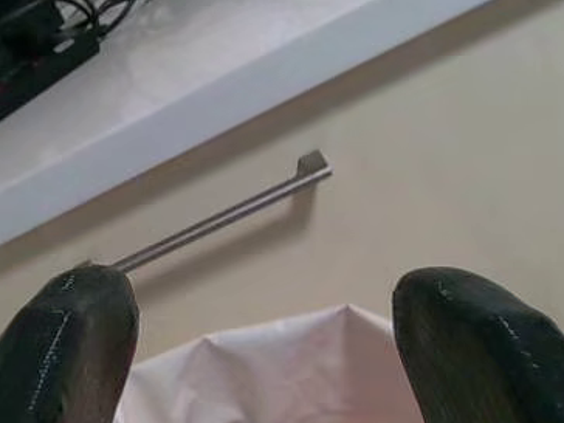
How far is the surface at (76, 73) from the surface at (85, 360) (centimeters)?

59

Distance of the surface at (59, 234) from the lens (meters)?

0.41

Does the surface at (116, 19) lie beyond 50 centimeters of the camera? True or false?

true

